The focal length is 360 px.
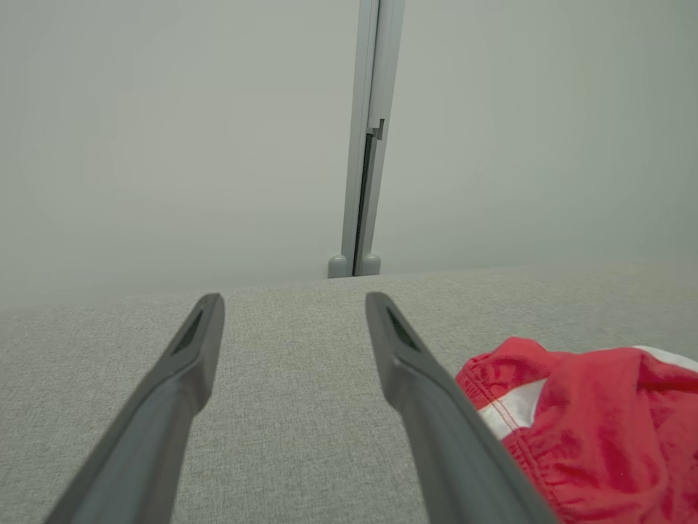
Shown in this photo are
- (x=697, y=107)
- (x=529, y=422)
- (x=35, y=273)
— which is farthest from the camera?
(x=697, y=107)

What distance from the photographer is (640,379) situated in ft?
0.708

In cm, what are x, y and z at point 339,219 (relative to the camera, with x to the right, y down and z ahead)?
(-1.9, -8.5, 72.7)

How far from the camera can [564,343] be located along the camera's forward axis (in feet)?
1.086

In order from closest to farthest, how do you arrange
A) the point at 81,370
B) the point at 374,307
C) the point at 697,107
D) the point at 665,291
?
the point at 374,307 < the point at 81,370 < the point at 665,291 < the point at 697,107

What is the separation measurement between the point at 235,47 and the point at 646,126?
32.99 inches

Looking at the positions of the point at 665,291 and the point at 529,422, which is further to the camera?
the point at 665,291

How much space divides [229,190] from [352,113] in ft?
0.843

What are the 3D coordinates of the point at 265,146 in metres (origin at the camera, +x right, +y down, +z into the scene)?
(-0.147, -0.203, 0.621)

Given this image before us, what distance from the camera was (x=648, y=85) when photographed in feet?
2.496

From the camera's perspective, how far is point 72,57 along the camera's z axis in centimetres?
48.1

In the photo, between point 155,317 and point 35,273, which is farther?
point 35,273

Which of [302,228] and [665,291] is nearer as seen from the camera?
[665,291]

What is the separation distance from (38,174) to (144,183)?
0.168 metres

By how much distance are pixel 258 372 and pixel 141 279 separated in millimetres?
526

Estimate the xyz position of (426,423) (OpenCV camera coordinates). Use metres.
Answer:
(0.015, 0.032, 0.071)

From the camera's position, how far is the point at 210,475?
0.186 m

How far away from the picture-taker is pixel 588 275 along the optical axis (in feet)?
1.604

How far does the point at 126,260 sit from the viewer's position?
0.635 meters

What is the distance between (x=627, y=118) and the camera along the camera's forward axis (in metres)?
0.783

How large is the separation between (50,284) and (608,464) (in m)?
0.824

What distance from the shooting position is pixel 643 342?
1.146 feet

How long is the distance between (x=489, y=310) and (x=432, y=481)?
330 mm
